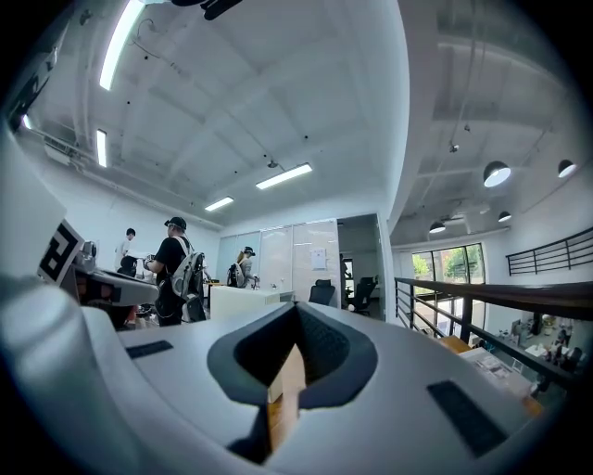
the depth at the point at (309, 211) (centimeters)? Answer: It's 344.7 centimeters away.
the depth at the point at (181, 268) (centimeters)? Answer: It's 101.9 centimeters away.
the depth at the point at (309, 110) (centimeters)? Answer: It's 198.2 centimeters away.
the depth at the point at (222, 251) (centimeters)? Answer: It's 471.3 centimeters away.
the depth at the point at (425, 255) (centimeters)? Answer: It's 423.1 centimeters away.
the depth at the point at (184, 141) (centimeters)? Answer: It's 229.1 centimeters away.
